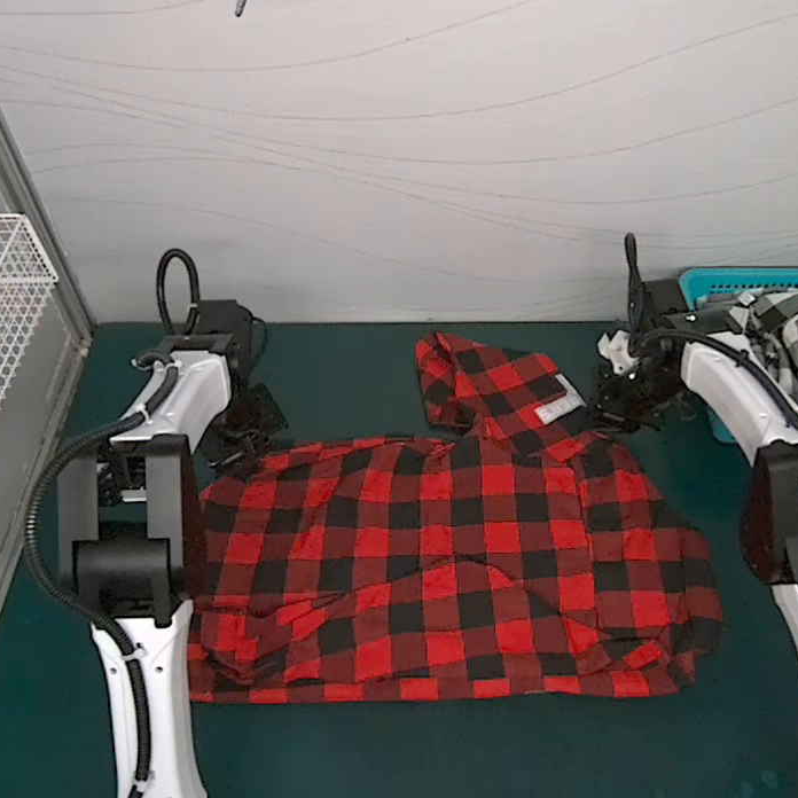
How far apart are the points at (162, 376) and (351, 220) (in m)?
0.463
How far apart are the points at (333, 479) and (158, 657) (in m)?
0.440
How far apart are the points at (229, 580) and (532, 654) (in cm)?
35.7
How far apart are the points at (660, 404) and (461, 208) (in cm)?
37.9
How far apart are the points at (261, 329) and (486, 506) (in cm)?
34.6
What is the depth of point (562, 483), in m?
1.057
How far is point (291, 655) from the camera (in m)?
0.907
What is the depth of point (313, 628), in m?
0.910
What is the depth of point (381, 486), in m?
1.061
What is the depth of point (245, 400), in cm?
91.1
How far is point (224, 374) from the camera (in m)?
0.789
